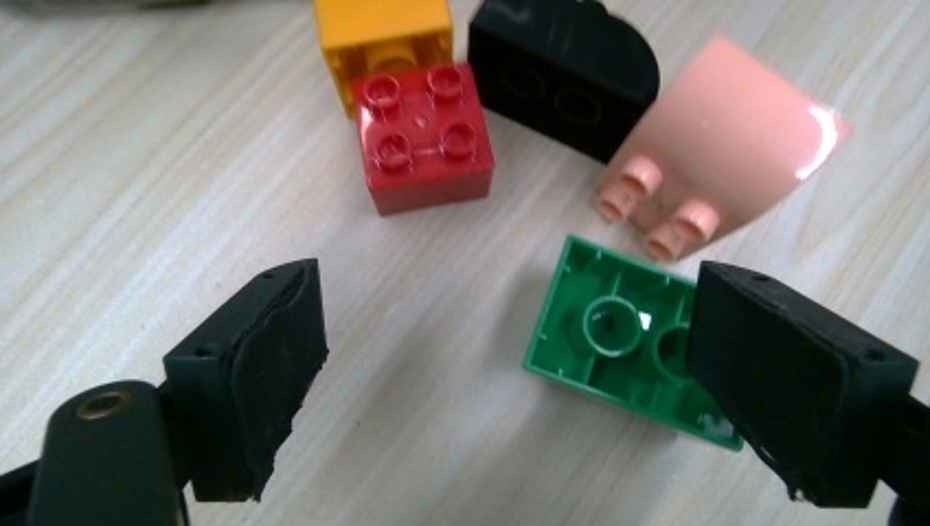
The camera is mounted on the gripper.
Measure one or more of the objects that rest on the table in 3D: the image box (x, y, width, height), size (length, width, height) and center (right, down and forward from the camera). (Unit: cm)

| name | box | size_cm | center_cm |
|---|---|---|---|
| pink toy brick | [597, 37, 252, 224] | [3.1, 2.6, 4.8] | [5.3, -2.1, 11.3] |
| red toy brick | [353, 64, 143, 151] | [3.1, 3.1, 2.4] | [-1.1, -3.1, 12.7] |

